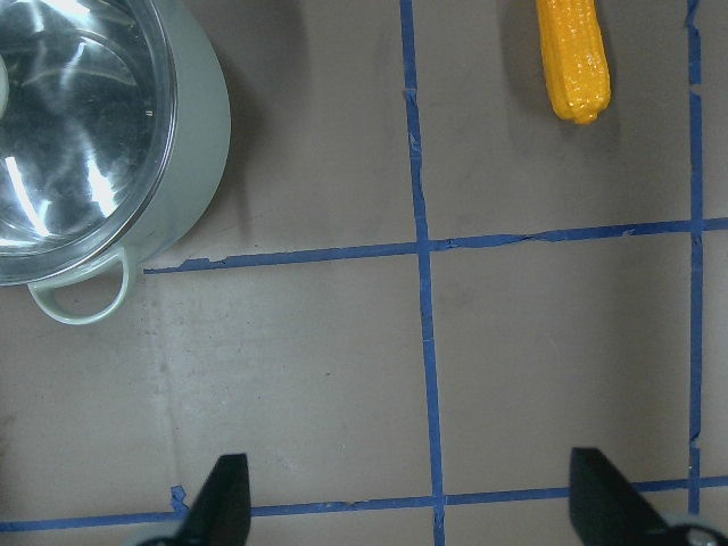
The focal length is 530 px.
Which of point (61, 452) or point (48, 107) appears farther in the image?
point (61, 452)

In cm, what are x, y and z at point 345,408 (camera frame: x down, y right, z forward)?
(12.7, -2.3, 47.8)

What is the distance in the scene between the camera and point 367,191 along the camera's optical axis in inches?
17.86

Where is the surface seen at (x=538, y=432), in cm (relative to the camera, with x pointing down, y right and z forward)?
(14.9, 15.2, 47.8)

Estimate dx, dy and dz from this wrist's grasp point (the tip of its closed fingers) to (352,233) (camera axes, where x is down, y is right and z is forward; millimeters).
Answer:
(-91, -27, 299)

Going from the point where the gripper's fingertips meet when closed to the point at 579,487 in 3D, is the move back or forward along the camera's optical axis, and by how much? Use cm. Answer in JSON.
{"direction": "back", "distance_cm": 2.1}

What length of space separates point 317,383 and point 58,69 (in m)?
0.32

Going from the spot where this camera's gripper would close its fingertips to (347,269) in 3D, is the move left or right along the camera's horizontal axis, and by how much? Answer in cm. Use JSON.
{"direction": "left", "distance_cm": 3.1}

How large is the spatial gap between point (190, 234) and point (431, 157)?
0.22 metres

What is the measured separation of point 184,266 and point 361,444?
0.741 feet

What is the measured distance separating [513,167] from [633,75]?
123mm

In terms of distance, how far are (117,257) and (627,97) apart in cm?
41.4

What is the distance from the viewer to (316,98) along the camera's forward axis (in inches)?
17.50

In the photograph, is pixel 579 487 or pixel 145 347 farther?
pixel 145 347

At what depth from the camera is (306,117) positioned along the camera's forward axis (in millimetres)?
447

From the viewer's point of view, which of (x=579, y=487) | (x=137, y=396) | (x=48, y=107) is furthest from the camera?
(x=137, y=396)

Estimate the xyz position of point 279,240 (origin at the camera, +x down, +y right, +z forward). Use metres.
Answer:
(-0.025, -0.080, 0.460)

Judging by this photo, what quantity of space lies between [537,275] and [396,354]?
14.2 centimetres

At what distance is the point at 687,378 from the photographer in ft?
1.54

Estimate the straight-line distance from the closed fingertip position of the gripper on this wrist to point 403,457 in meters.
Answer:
0.34

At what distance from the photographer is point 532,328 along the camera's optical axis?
466 mm

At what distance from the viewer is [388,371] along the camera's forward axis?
0.47 m

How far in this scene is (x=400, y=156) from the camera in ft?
1.47

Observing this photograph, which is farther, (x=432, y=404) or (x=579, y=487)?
(x=432, y=404)

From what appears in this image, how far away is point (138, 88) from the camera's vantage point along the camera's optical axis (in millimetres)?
405

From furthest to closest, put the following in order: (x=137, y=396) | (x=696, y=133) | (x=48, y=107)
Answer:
(x=137, y=396) > (x=696, y=133) > (x=48, y=107)

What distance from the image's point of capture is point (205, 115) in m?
0.34
